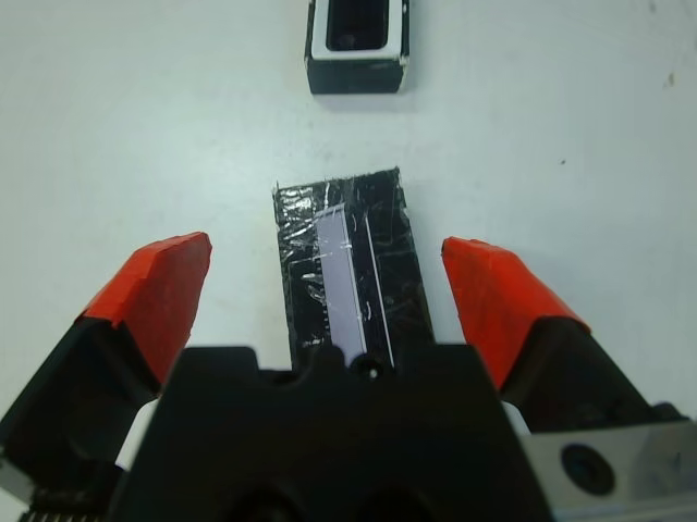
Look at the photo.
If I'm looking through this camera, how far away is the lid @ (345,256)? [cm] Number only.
13.6
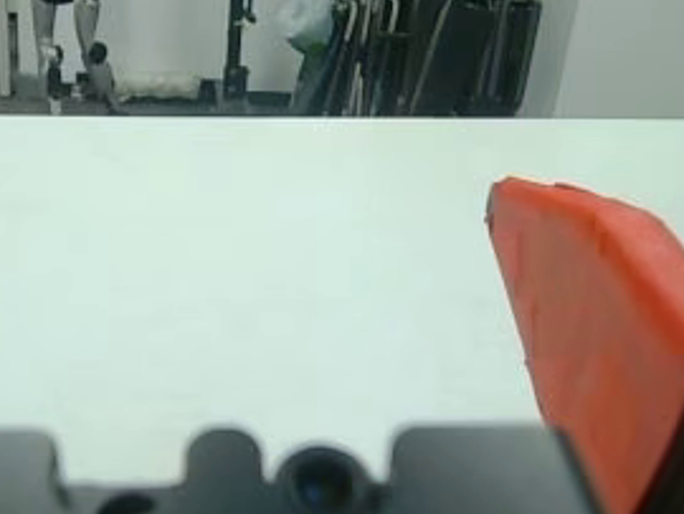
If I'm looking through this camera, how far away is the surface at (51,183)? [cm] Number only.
47.0
